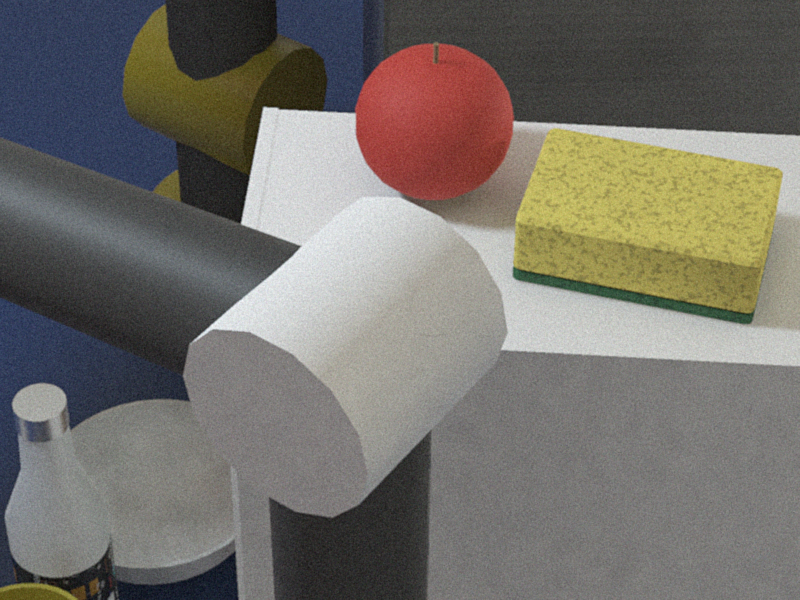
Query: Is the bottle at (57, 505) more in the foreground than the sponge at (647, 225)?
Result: Nope.
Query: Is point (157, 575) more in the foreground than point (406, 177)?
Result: Nope.
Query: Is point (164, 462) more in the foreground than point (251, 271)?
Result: Nope.
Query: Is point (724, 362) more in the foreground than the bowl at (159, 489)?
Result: Yep.
